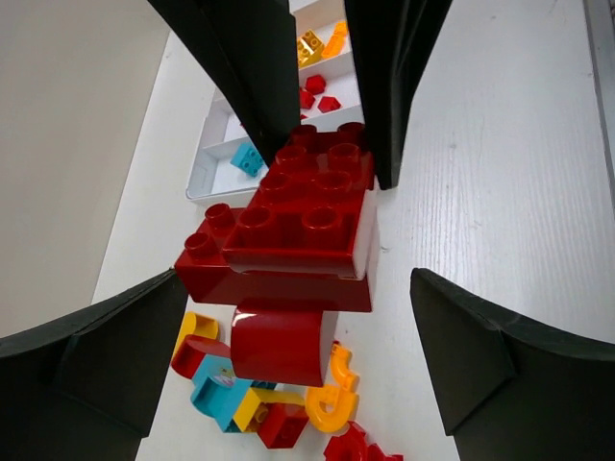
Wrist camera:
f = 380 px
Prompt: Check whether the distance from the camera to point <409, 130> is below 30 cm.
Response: No

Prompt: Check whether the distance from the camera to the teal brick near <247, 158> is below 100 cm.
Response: Yes

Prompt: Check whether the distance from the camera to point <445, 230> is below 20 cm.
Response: No

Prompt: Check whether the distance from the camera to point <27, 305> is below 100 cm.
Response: Yes

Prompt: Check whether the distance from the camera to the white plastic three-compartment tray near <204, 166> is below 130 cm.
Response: Yes

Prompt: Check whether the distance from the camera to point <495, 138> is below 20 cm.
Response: No

